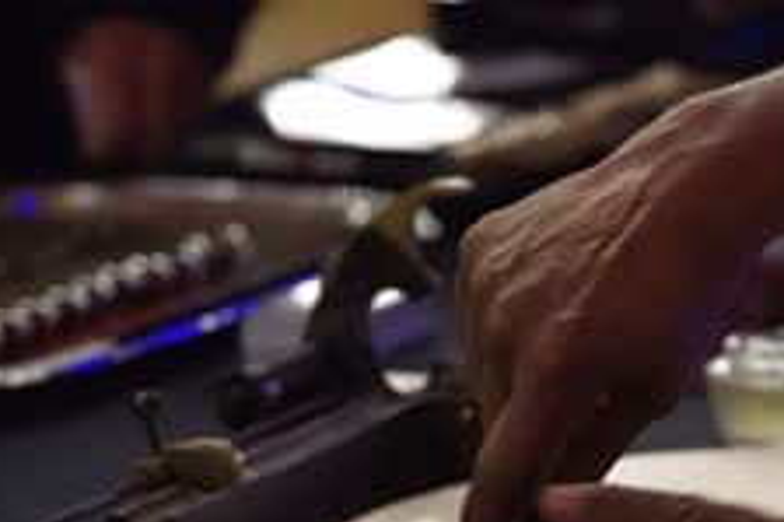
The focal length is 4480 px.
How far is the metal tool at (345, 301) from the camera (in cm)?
159.9
